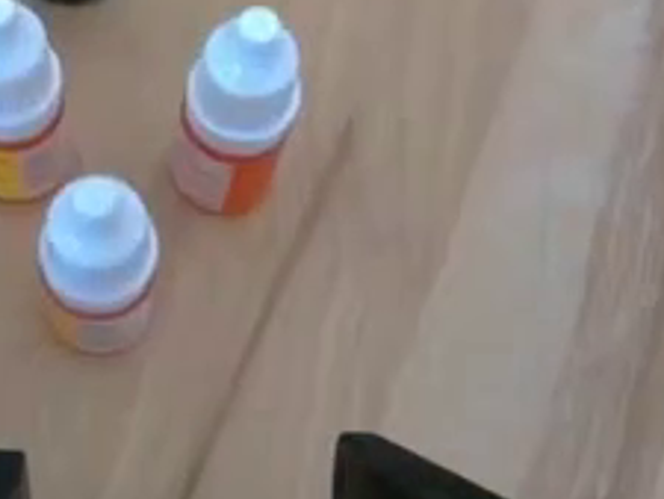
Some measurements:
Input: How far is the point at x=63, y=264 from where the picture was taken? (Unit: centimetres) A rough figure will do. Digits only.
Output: 13
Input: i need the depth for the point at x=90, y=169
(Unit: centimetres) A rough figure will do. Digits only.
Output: 18
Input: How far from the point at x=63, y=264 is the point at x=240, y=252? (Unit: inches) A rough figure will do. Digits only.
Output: 2
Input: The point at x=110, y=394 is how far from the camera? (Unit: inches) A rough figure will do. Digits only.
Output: 6
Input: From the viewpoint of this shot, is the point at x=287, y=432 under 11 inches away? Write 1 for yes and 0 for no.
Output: 1
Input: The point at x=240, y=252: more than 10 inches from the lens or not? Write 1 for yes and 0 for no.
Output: 0
